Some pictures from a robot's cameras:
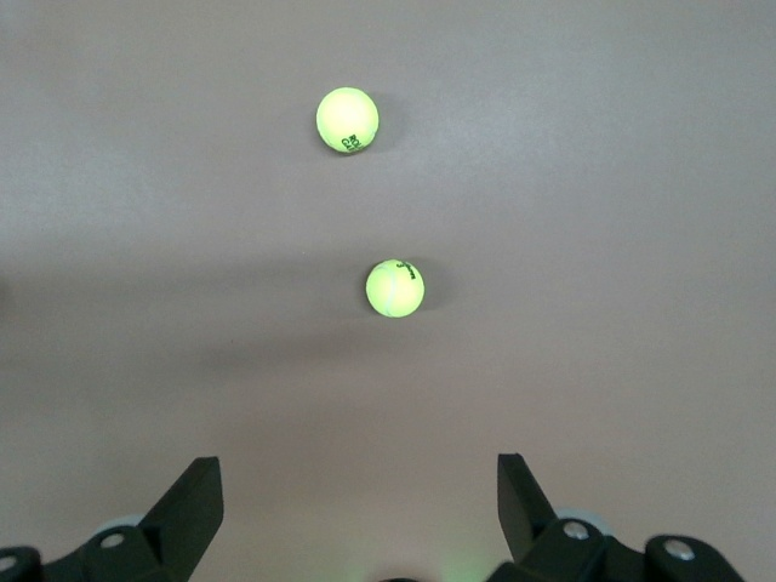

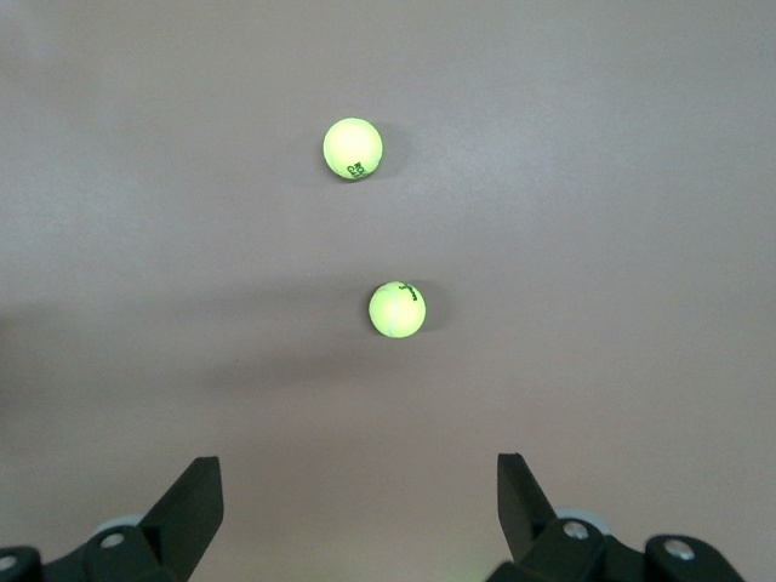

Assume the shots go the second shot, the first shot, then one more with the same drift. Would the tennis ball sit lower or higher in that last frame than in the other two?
higher
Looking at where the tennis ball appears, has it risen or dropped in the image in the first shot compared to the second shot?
risen
